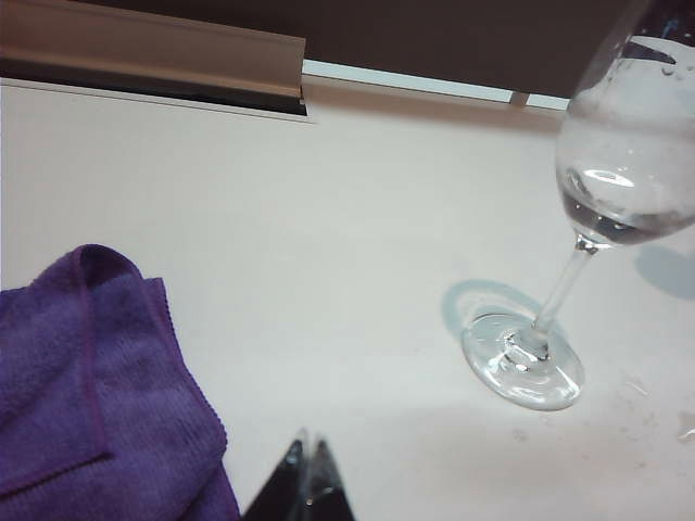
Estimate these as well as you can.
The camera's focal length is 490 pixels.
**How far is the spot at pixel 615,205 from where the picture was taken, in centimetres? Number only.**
20.5

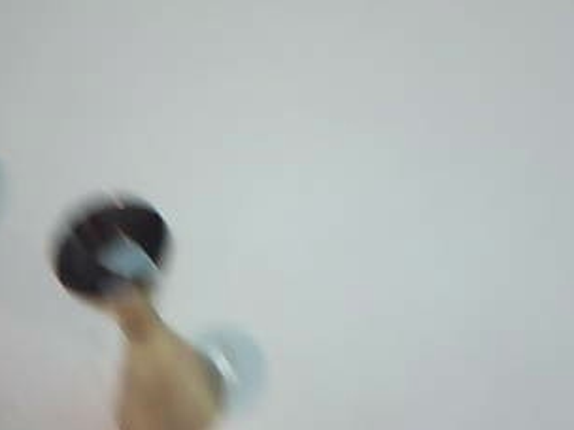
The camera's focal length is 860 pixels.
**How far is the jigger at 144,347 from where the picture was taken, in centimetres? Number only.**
35.2

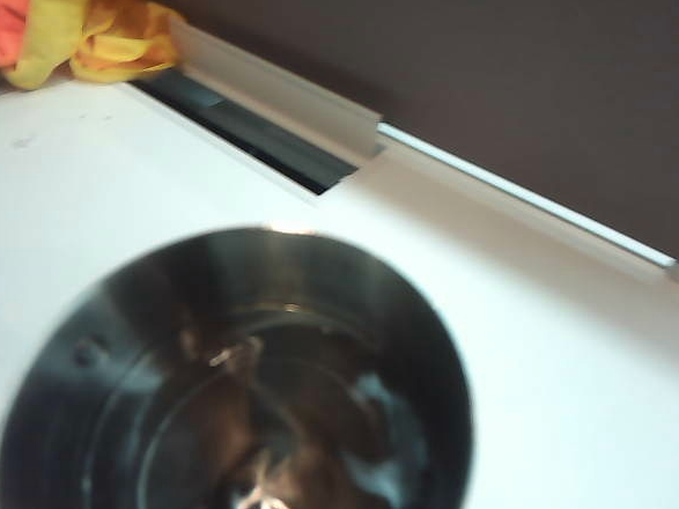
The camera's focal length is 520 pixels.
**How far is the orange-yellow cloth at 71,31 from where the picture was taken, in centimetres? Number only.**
66.6

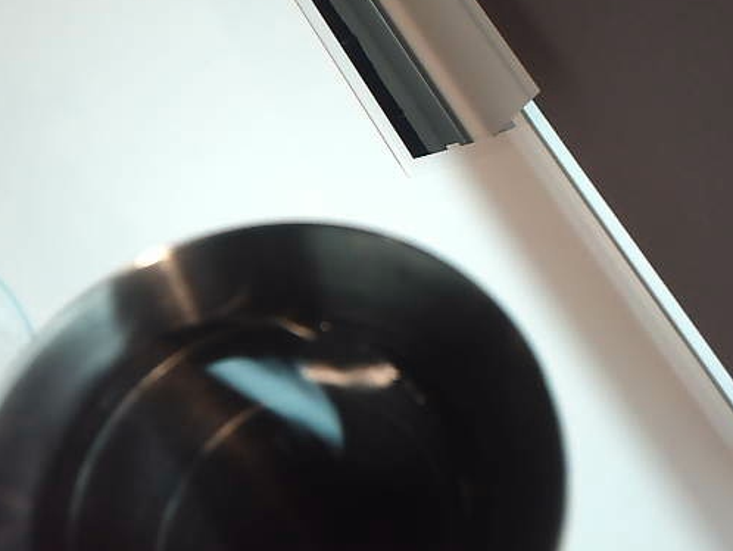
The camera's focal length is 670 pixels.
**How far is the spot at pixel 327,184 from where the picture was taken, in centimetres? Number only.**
44.4

